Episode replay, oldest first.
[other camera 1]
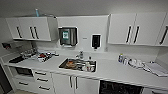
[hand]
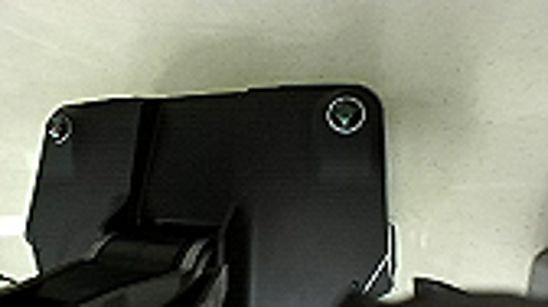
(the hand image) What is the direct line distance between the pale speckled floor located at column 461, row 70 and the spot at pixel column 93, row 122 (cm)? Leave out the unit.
78.4
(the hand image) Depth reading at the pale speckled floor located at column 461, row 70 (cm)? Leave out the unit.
66.6
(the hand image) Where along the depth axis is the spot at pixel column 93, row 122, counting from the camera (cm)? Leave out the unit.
55.2
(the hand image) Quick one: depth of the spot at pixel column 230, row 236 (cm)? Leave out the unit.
43.2
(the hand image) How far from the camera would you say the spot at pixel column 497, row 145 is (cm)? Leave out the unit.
63.5
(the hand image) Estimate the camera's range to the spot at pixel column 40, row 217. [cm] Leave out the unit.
54.7
